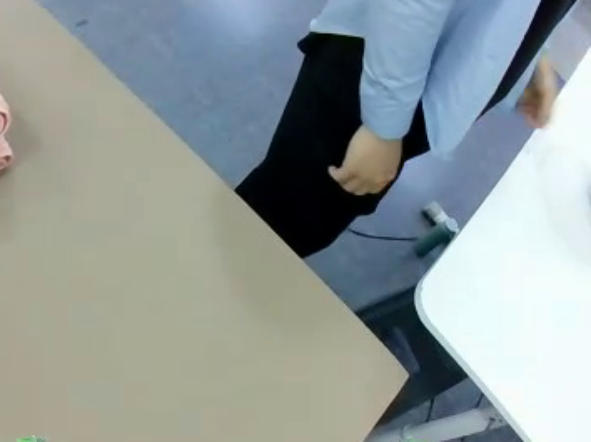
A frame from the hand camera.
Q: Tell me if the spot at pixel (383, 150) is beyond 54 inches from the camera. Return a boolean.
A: false
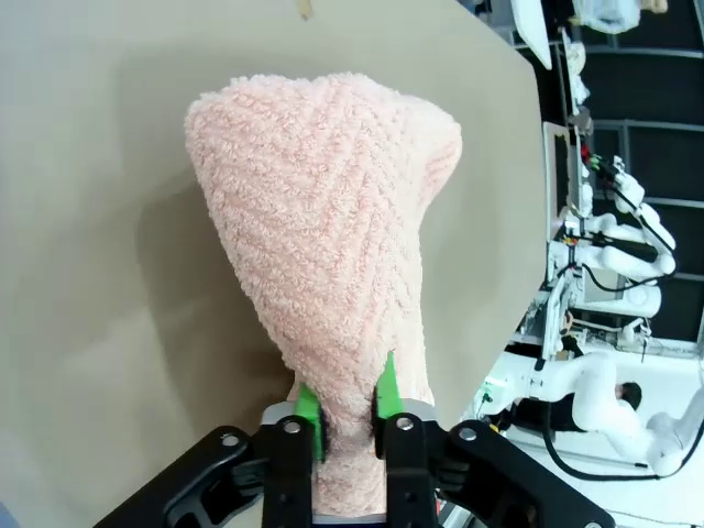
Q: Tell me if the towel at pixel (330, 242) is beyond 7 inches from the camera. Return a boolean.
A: false
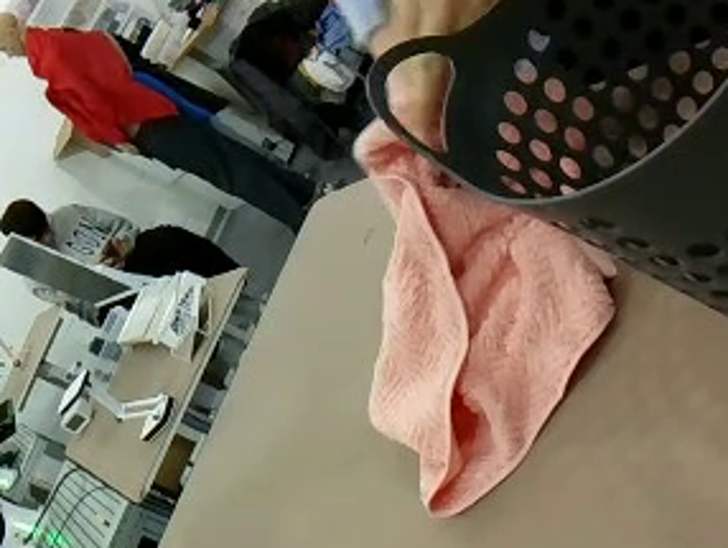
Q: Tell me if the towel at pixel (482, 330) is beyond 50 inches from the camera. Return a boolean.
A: false
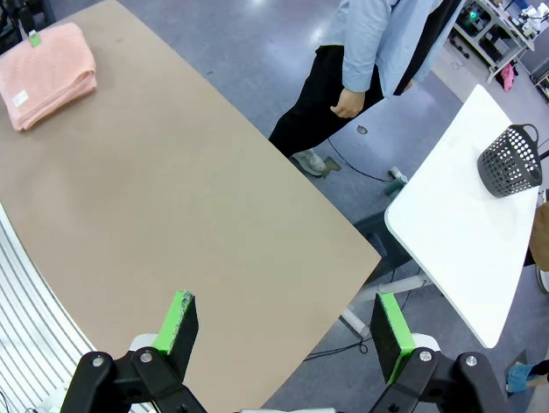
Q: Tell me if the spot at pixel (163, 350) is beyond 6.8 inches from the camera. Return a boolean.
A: false
